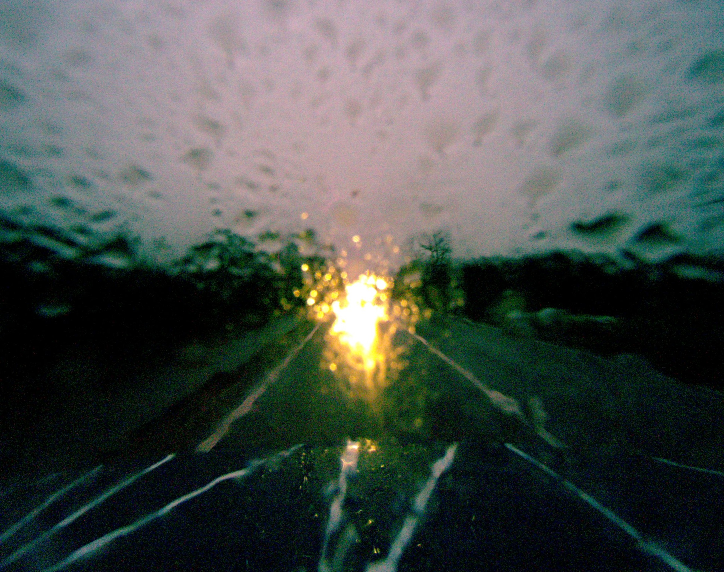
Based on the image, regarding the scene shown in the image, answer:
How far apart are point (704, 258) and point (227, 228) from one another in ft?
245

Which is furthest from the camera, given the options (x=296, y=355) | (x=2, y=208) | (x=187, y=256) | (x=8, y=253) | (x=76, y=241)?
(x=187, y=256)

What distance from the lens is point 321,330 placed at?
11.9 metres

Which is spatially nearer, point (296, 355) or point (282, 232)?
point (296, 355)

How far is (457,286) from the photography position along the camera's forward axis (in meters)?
36.9

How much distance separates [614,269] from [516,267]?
40.5ft

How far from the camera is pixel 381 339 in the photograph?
9.76 meters

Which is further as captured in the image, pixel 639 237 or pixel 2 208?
pixel 2 208

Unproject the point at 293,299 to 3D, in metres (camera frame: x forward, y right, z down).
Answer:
(31.94, -7.35, 1.47)

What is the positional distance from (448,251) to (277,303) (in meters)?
20.1

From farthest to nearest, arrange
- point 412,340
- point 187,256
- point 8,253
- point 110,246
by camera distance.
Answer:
1. point 187,256
2. point 110,246
3. point 8,253
4. point 412,340

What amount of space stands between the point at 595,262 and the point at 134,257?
85.5 m

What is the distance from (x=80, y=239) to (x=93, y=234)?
1.96 meters

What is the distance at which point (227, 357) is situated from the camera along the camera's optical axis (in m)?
8.33

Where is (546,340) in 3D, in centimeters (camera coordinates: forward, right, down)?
(1026, 609, 183)

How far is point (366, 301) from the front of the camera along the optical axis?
3044 cm

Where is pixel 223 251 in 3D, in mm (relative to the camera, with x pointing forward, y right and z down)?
(68605, -31883, -7880)

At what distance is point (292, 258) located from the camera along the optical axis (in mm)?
53539

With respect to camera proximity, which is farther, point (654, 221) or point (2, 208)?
point (2, 208)

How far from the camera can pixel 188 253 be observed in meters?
66.5

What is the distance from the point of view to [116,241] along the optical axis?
63828 mm

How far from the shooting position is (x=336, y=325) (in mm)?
13605

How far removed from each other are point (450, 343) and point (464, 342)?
511mm
